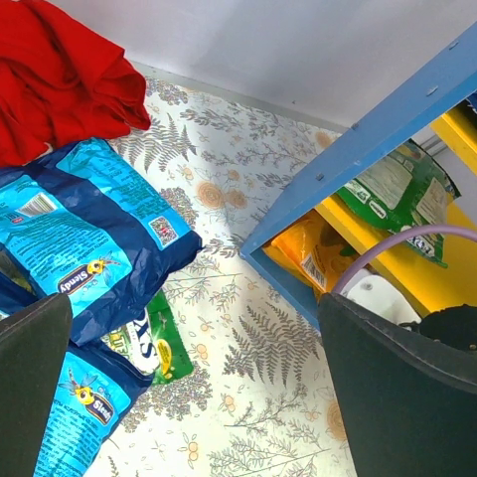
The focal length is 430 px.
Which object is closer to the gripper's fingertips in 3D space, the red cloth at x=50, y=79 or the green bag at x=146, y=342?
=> The green bag
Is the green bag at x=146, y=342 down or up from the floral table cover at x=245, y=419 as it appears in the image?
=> Up
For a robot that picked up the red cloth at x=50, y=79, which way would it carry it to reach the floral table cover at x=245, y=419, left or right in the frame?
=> Right
